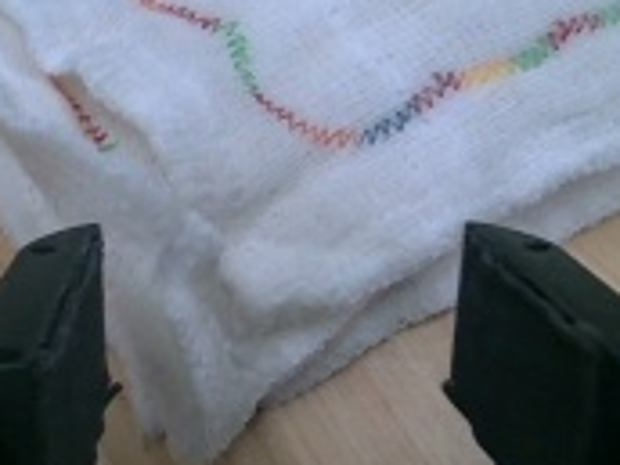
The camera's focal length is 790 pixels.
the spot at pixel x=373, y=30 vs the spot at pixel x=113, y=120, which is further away The spot at pixel x=373, y=30
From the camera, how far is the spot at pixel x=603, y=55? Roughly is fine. Approx. 165 mm
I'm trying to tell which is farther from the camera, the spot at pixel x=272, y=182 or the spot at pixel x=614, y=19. The spot at pixel x=614, y=19
